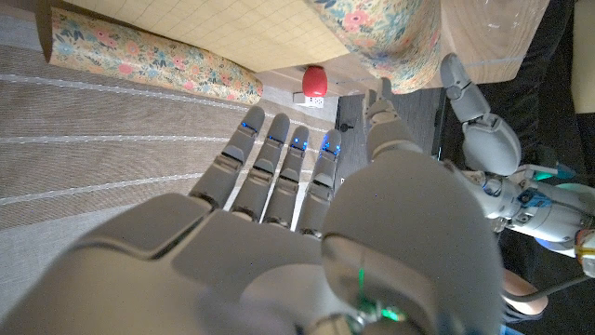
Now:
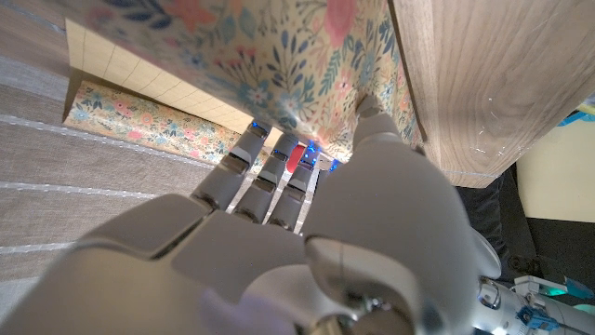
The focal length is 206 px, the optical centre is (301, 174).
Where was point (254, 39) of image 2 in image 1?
out of view
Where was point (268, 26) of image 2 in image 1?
out of view
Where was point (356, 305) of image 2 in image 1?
moved
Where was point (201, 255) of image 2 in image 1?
on the gripper
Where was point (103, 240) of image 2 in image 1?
on the gripper
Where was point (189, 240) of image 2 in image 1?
on the gripper
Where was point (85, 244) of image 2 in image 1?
on the gripper
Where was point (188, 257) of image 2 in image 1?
on the gripper
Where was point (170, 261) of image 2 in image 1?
on the gripper
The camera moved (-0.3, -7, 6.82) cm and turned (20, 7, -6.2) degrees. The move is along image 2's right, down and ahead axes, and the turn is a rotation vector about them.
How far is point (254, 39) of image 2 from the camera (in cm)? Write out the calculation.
Match in image 1: out of view, so can't triangulate
Depth ≈ 6.6 cm
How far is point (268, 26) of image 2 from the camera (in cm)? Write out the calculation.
Match in image 1: out of view, so can't triangulate
Depth ≈ 6.6 cm
